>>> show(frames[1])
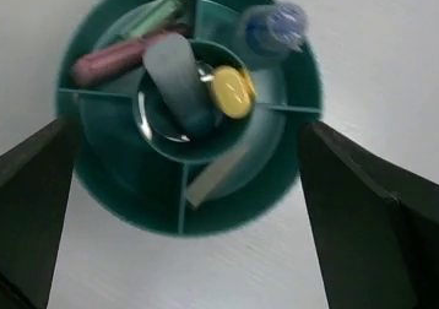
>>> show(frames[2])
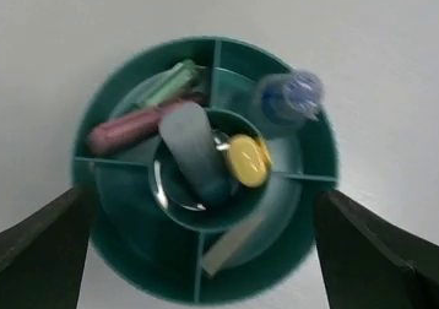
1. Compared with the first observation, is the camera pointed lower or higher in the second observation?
Higher
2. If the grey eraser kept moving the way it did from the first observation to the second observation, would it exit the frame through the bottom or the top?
The bottom
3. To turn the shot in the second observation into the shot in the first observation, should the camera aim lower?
Yes
